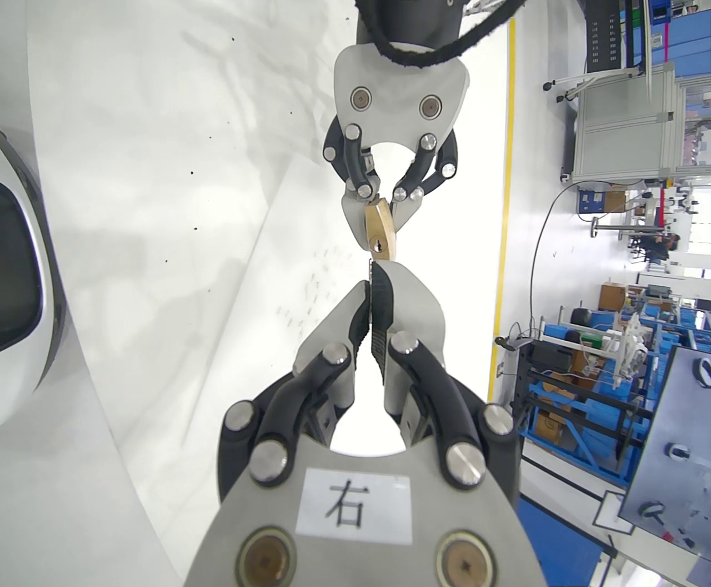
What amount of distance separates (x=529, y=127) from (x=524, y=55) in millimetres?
510

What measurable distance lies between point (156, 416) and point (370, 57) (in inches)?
12.22

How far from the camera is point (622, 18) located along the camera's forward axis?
182.1 centimetres

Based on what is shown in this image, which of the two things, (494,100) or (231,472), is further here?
(494,100)

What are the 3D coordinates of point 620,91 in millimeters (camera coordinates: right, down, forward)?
(2292, -1677, 2224)

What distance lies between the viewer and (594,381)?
2.275m

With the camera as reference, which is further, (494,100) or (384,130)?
(494,100)

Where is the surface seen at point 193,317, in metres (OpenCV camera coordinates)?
(-0.150, 0.035, 0.221)

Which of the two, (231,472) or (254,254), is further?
(254,254)

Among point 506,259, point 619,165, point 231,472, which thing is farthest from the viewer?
point 619,165

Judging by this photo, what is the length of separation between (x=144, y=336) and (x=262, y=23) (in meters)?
0.286

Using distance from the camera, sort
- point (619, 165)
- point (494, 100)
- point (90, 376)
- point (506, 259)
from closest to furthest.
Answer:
point (90, 376), point (494, 100), point (506, 259), point (619, 165)

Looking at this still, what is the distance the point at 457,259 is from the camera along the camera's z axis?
44.0 centimetres

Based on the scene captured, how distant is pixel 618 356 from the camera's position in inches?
88.23

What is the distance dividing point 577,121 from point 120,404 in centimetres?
363.9

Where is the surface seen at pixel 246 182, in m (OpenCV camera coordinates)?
(-0.106, -0.085, 0.231)

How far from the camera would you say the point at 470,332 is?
50.0 centimetres

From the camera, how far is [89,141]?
0.164 m

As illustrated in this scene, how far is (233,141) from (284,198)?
0.063 meters

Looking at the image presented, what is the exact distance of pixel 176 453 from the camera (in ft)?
0.734

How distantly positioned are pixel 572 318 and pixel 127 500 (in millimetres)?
4495

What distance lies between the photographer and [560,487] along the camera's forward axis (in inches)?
95.91

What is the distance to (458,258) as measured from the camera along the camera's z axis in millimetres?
441
